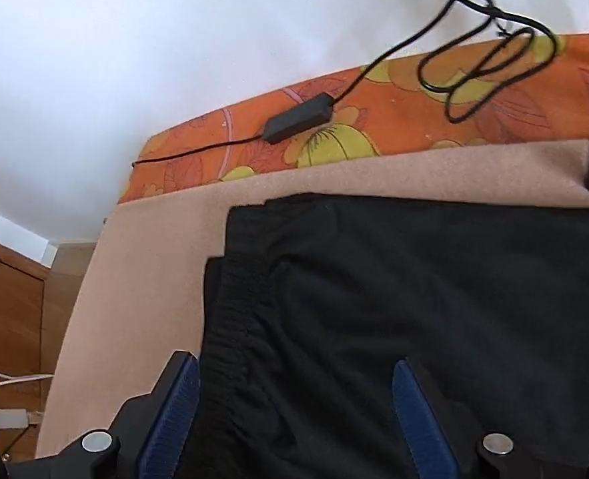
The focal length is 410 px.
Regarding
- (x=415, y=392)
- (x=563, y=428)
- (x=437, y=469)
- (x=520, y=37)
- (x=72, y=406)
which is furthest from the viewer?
(x=72, y=406)

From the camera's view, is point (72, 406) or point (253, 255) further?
point (72, 406)

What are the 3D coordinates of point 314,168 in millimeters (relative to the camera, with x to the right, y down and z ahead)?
(14, -51, 294)

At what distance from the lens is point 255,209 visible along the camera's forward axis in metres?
0.29

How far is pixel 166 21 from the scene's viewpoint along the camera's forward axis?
0.29m

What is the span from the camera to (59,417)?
0.36 metres

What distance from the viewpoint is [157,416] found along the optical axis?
8.2 centimetres

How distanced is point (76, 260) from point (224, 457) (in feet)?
4.35

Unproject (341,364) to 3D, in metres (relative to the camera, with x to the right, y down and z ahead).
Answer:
(0.024, 0.064, 0.204)

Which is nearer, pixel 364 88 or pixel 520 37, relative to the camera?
pixel 520 37

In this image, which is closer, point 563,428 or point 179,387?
point 179,387

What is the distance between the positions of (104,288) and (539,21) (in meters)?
0.46

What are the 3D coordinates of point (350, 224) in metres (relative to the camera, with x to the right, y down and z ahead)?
(0.032, -0.009, 0.238)

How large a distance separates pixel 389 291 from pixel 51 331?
4.728ft

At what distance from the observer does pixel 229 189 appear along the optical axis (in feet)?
1.13

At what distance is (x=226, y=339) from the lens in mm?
250

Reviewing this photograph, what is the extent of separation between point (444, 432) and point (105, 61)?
0.42 metres

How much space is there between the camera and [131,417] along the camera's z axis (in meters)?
0.08

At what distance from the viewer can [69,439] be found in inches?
13.26

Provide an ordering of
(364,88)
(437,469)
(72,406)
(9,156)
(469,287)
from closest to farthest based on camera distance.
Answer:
(437,469) < (469,287) < (364,88) < (72,406) < (9,156)

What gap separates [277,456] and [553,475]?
0.544 ft

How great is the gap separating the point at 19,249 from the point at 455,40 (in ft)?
5.44

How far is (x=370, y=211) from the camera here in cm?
23.4
